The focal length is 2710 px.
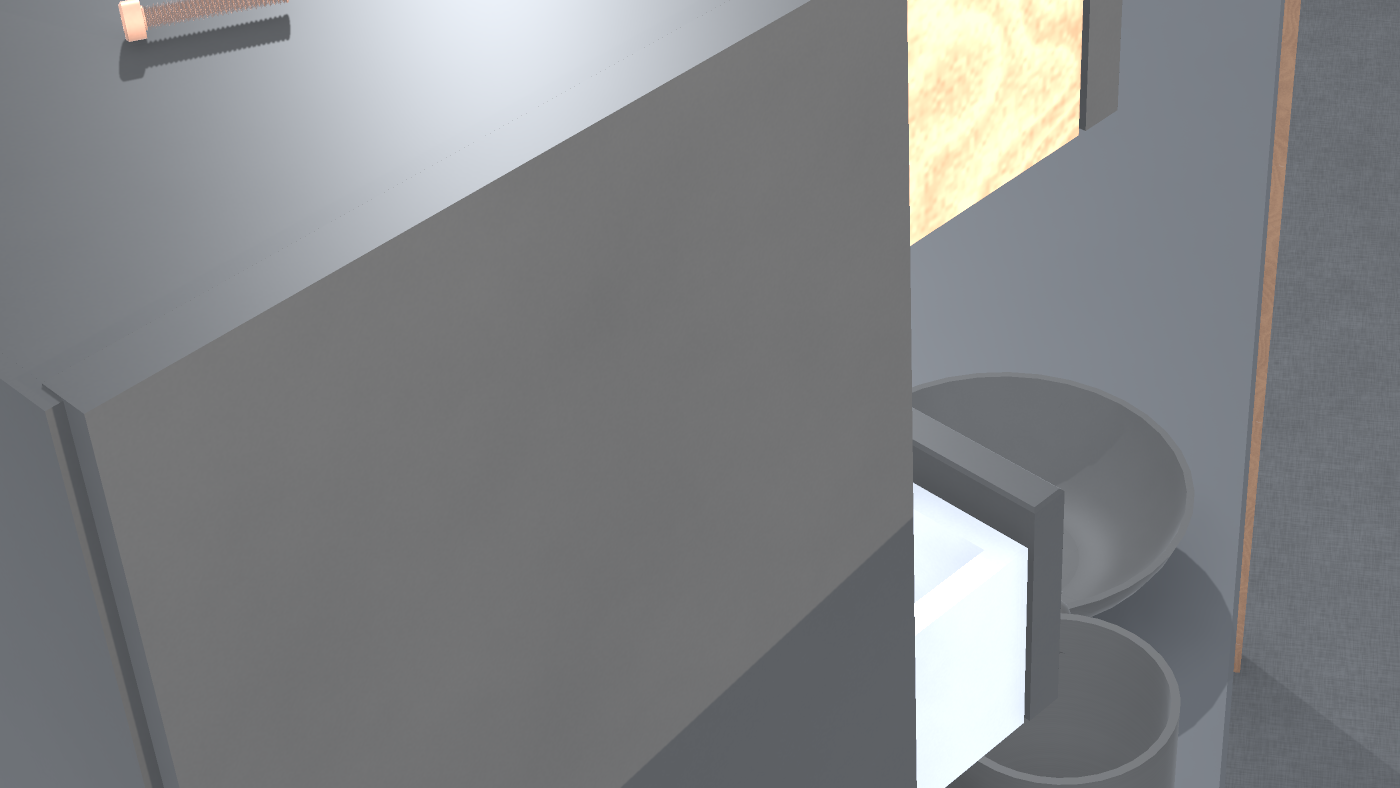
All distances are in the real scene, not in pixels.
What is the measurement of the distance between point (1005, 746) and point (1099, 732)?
1.32 inches

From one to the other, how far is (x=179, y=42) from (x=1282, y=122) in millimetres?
1220

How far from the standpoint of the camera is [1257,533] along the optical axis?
6.710 ft

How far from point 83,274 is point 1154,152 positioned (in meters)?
0.922

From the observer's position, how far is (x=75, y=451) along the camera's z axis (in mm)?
437

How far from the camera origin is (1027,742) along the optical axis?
955 millimetres

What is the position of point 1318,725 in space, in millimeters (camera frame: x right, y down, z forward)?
(431, 231, 1885)

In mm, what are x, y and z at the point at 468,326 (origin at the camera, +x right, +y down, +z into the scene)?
(-41, -12, 483)

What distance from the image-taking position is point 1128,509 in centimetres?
108.9

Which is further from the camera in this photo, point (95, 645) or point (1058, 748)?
point (1058, 748)

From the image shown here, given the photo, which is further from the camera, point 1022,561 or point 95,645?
point 1022,561

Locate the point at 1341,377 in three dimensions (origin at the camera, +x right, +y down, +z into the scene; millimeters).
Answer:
(518, -13, 2186)

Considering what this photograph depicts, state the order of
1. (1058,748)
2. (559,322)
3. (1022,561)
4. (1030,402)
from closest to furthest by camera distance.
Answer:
(559,322), (1022,561), (1058,748), (1030,402)

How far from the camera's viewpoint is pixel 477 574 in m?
0.514

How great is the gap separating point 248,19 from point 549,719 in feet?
0.499

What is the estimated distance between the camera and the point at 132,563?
448 mm

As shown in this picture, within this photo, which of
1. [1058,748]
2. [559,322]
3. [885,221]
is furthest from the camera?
[1058,748]

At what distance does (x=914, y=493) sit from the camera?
726 mm

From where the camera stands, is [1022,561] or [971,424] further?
[971,424]

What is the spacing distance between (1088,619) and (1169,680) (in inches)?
1.52

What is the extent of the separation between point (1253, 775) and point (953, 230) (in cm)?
71.9

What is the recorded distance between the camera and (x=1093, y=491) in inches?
43.47

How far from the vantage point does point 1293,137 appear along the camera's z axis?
2463mm
